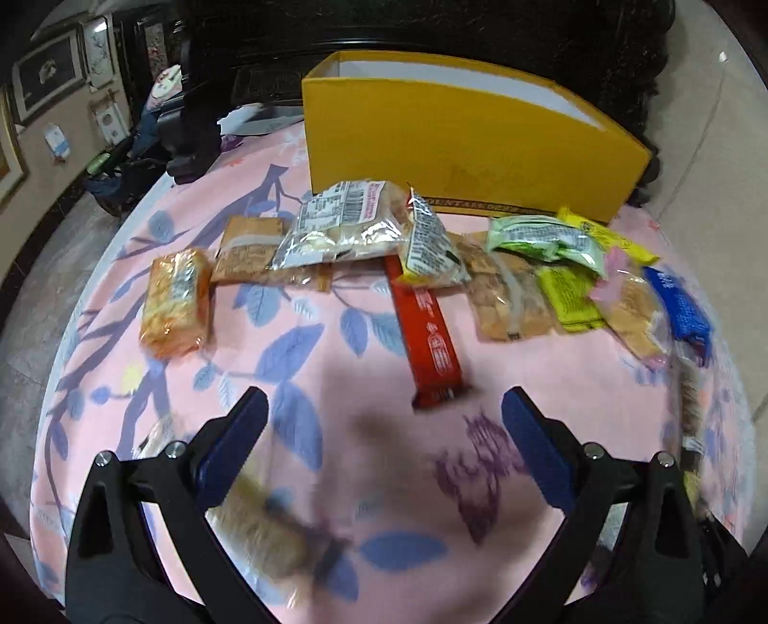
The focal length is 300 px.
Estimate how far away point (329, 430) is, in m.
0.148
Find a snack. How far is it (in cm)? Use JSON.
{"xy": [177, 306], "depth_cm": 15.4}
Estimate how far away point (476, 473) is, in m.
0.136
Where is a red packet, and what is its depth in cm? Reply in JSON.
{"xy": [433, 358], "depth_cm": 16.2}
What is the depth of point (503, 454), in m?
0.142
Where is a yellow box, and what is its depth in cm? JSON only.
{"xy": [489, 139], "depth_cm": 19.1}
